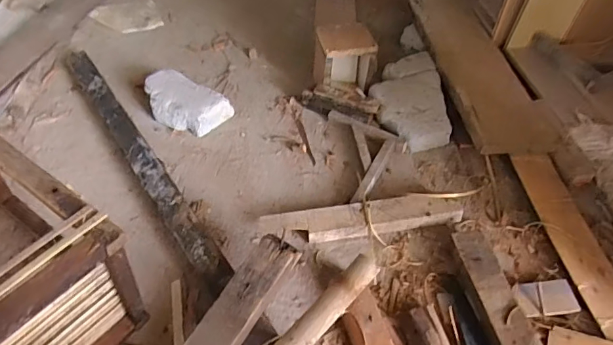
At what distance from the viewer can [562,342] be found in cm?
76.6

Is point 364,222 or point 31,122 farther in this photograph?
point 31,122

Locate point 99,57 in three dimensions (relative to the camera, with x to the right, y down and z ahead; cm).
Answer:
(-57.0, -31.7, 125.2)

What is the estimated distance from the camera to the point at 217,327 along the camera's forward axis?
69.6 centimetres

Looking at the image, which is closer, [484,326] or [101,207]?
[484,326]

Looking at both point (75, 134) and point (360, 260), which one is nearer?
point (360, 260)

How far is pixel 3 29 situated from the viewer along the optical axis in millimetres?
1381

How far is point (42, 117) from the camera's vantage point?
1119 millimetres

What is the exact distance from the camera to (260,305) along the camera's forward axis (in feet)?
2.352

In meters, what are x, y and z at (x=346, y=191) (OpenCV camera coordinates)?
(0.087, 0.042, 0.994)

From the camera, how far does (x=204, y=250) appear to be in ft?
2.699

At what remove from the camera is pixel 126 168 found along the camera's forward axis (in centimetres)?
100.4

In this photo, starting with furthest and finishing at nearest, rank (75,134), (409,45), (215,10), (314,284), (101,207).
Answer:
(215,10) > (409,45) > (75,134) > (101,207) > (314,284)

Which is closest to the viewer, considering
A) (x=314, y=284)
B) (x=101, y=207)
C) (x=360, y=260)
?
(x=360, y=260)

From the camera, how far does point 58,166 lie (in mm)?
1015

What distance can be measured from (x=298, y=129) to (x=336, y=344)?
521 mm

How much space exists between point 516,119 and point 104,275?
0.907 metres

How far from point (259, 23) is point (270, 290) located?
95.3 cm

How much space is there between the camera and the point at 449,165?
40.81 inches

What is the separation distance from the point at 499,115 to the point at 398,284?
0.485 metres

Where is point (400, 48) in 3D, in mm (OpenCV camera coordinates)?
(271, -360, 1318)

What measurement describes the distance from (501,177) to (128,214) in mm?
804

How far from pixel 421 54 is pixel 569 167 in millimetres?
452
